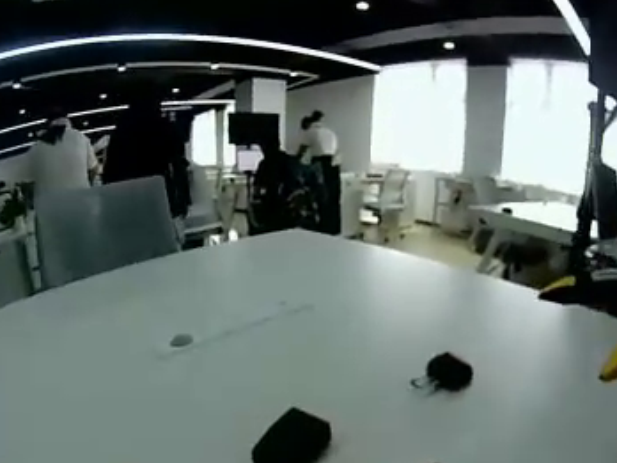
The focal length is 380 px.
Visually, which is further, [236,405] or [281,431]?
[236,405]

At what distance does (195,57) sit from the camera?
5446 mm

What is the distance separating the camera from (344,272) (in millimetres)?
885

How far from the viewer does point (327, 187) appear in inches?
145.46

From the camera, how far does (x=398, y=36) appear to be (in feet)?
16.008

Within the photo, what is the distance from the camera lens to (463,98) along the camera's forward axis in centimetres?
478.7

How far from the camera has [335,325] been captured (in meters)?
0.601

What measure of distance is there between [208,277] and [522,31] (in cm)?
445.9

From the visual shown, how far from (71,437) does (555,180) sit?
4.951 m

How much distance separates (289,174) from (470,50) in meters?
3.437

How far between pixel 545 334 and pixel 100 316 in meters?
0.856

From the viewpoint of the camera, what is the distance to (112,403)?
0.403 m

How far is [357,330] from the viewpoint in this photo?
0.580 meters

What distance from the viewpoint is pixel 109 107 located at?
6.211 m

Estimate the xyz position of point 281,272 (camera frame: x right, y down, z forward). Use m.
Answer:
(-0.066, 0.097, 0.897)

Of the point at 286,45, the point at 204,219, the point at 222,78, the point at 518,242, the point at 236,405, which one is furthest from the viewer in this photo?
the point at 222,78

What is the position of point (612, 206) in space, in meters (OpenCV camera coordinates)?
(0.823, -0.122, 0.793)

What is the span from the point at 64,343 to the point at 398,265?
787mm

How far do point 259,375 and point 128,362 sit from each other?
218 mm

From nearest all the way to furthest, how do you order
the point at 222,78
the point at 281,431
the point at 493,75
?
the point at 281,431
the point at 493,75
the point at 222,78

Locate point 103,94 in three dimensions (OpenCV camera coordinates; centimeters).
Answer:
(-370.6, -265.7, 581.2)

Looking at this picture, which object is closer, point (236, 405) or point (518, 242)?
point (236, 405)

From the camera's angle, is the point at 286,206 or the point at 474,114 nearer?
the point at 286,206
